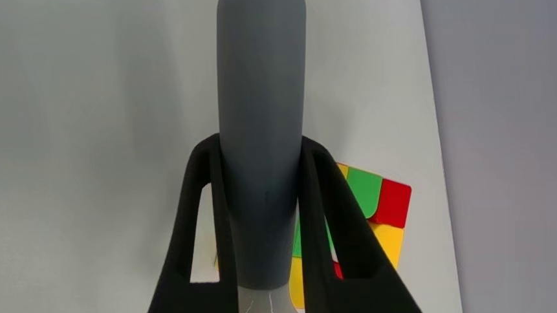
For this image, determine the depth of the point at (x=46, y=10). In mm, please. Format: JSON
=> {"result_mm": 157}
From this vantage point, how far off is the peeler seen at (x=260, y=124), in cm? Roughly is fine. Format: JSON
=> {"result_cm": 11}
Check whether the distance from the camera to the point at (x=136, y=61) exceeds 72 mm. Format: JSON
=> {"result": true}
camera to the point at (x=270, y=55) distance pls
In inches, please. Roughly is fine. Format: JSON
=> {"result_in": 4}
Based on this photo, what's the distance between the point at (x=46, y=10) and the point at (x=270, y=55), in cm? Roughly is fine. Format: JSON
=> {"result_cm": 11}
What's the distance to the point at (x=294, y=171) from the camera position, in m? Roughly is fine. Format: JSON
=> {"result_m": 0.12}
